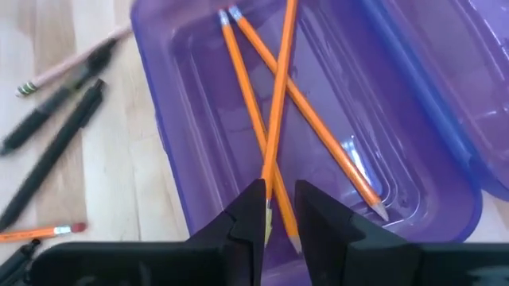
Which way should the gripper drift, right or left, to steer clear of the black pen at pixel column 76, row 121?
A) left B) right
B) right
From the camera's view, to catch the orange pencil at pixel column 339, row 155 before it topples sideways into the dark pen at pixel column 94, row 64, put the support on its left or right side?
A) left B) right
A) left
Starting at the orange pencil at pixel column 339, row 155 in the picture, which horizontal direction leads away from the black pen at pixel column 76, row 121, left or right?
A) right B) left
A) right
Compared with the spot now at the image centre, does the dark pen at pixel column 94, row 64 slip out of the picture earlier or later when the camera turns right?
A) later B) earlier
B) earlier
To drag a selection box from the center of the black pen at pixel column 76, row 121 to the center of the dark pen at pixel column 94, row 64 in top-origin pixel coordinates, would the y displacement be positive or negative?
A) negative B) positive
A) negative
